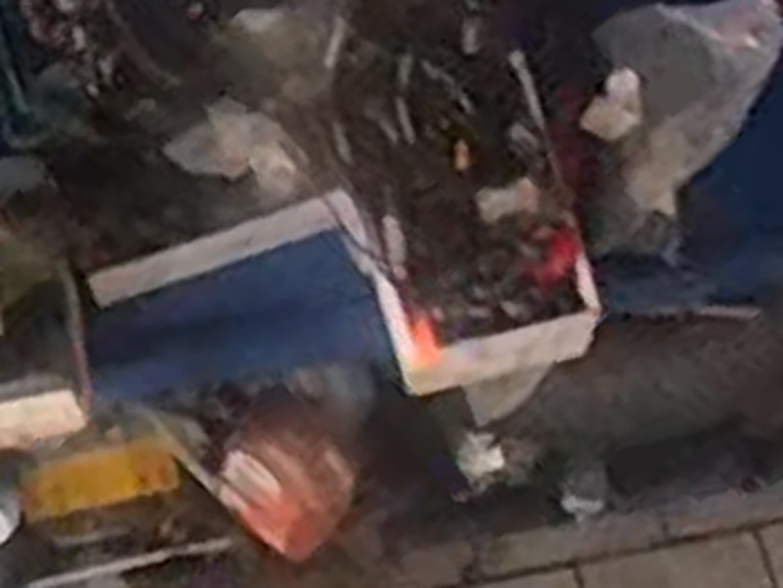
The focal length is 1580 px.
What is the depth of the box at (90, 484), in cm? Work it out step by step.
Edges: (20, 497), (176, 461)
Physical span ~ 14.9 cm
Span in the image = sqrt((176 - 20)**2 + (497 - 461)**2) = 160 px
Depth = focal length * physical span / span in the image = 1580 * 14.9 / 160 = 147.1 cm
